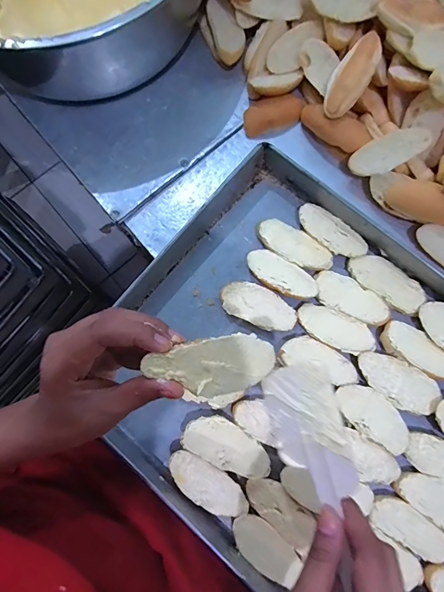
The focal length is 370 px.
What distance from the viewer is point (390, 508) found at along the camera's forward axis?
37.7cm

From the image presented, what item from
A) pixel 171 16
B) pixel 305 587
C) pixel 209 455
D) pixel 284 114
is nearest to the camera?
pixel 305 587

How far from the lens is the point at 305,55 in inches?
17.87

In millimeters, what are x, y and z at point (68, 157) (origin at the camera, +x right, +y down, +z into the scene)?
(-204, -184, 488)

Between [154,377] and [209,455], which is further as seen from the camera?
[209,455]

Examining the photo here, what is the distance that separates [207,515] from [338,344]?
227 mm

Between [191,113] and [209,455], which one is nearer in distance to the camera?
[209,455]

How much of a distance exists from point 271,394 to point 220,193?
250 mm

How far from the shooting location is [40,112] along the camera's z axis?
0.495m

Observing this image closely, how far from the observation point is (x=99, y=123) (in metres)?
0.487

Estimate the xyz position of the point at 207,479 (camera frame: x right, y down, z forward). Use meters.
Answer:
(-0.015, 0.192, 0.385)

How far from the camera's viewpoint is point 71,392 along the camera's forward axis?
0.240 metres

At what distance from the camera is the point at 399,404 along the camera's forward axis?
0.397 m

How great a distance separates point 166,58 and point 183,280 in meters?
0.291

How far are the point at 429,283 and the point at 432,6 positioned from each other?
0.301m

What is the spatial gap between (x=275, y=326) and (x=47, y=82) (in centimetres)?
42.0

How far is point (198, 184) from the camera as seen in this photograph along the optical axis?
1.576ft

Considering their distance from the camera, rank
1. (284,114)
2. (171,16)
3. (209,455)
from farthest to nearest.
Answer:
(284,114) → (171,16) → (209,455)

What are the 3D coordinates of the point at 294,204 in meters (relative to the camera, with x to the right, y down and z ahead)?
(0.091, -0.115, 0.466)

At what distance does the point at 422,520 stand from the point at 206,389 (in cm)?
30.2

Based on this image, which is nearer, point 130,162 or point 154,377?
point 154,377

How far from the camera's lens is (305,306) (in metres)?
0.425

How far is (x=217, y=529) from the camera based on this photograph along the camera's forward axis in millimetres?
375
